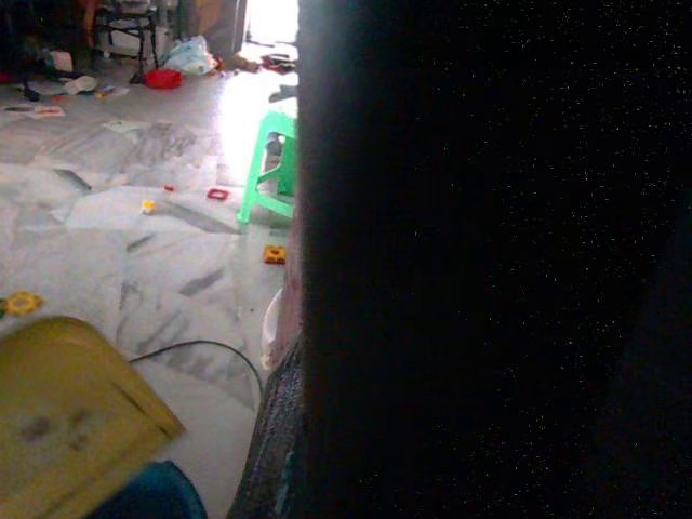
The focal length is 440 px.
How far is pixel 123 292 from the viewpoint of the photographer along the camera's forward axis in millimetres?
1146

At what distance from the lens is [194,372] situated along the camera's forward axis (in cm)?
98.8

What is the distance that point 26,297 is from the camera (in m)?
1.07

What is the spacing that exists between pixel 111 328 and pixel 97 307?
0.274 feet

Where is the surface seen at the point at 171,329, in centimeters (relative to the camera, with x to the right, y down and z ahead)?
(-42.7, 18.2, 107.6)

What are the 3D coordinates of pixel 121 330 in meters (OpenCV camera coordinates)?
(-0.533, 0.179, 1.047)

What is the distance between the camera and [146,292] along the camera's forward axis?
3.807ft

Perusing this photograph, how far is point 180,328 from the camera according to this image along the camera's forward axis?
1084 millimetres

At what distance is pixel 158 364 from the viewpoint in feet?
3.24

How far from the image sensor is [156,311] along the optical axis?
1113 mm

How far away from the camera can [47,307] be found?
41.77 inches

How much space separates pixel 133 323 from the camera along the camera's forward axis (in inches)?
42.05

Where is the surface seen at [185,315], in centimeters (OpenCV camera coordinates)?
(-40.9, 15.4, 112.1)
